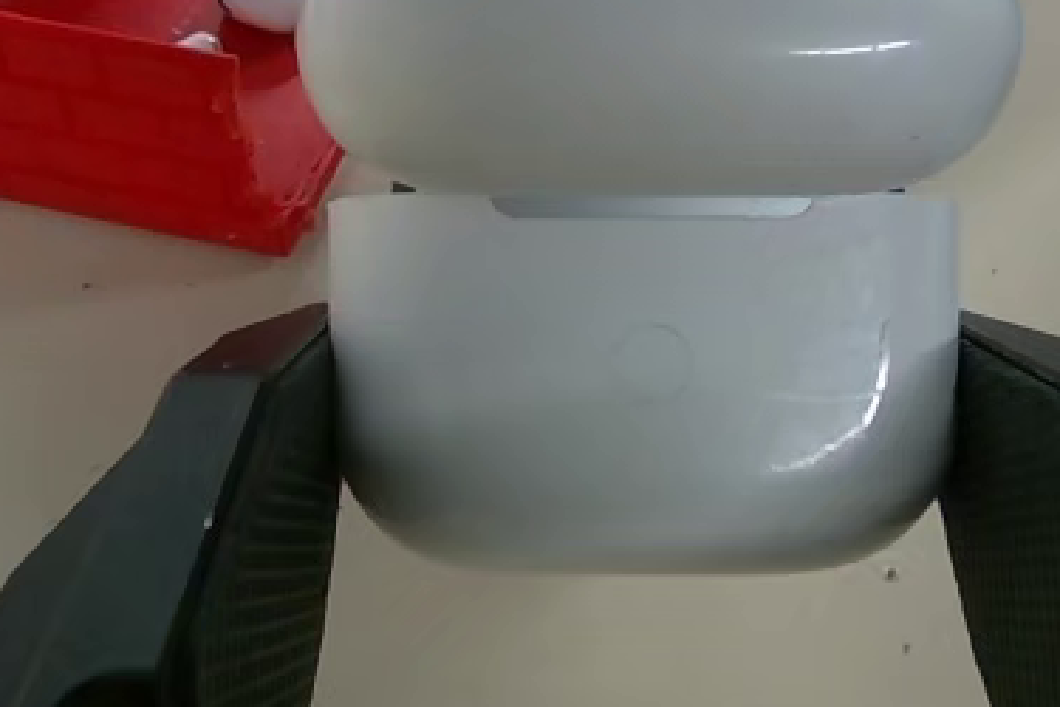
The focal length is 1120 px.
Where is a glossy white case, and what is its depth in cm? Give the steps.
Location: (609, 383)
Opposite edges: (340, 383), (951, 383)
Span in the image = 951 − 340 = 611 px
Actual span ≈ 4.9 cm
Depth = focal length × actual span ÷ span in the image = 1120 × 4.9 ÷ 611 = 9.0 cm
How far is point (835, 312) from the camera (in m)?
0.087
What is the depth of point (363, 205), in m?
0.091
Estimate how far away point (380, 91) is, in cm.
8.1
